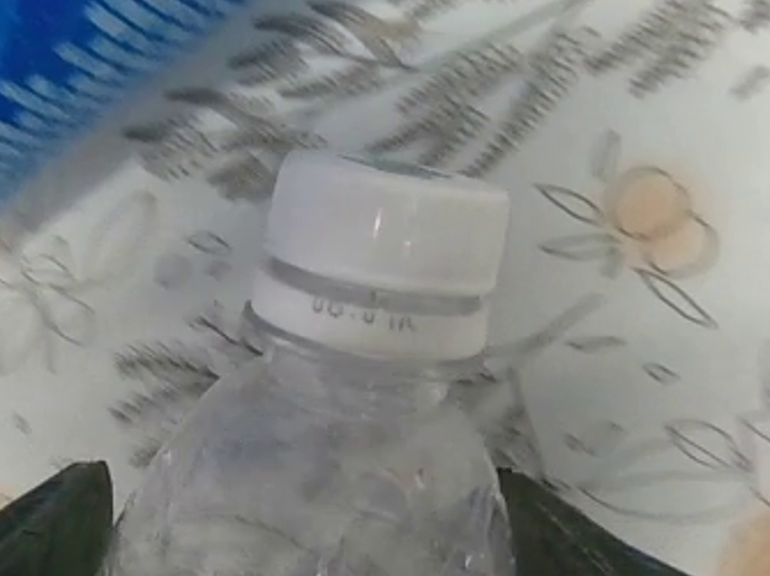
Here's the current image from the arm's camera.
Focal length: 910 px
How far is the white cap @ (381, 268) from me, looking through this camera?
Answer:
111 millimetres
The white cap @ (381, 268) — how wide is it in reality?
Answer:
31 millimetres
